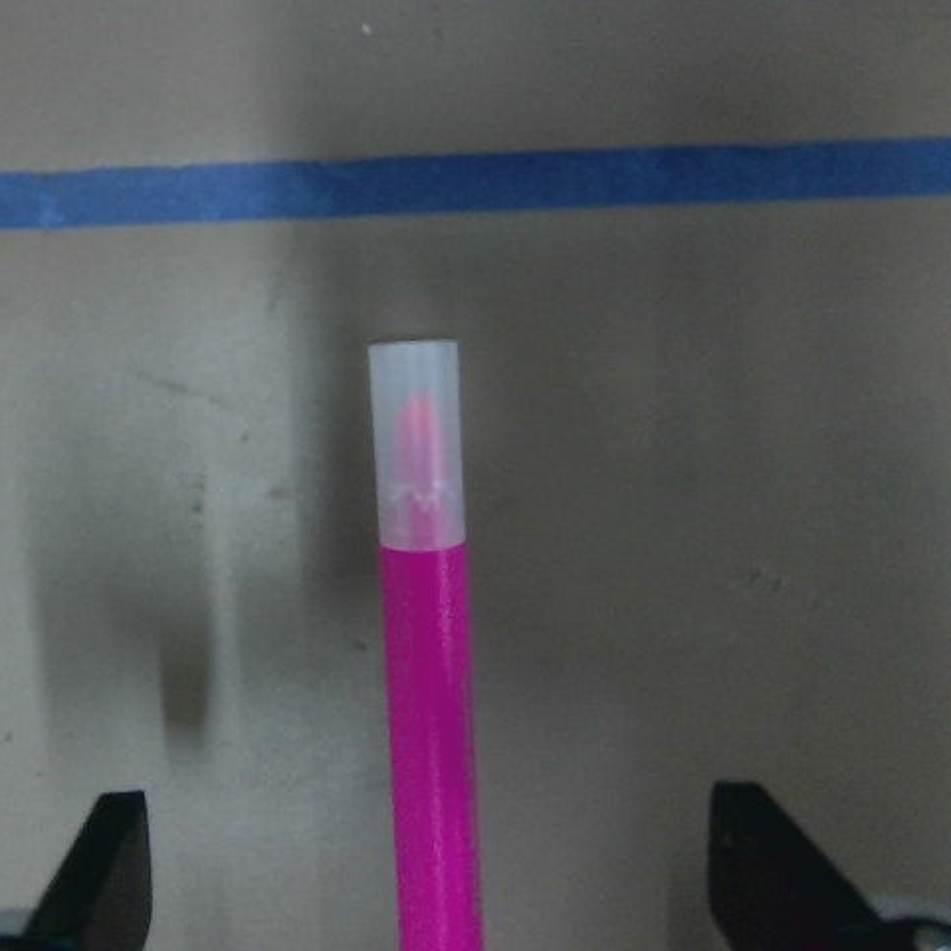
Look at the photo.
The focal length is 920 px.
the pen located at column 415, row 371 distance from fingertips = 76 millimeters.
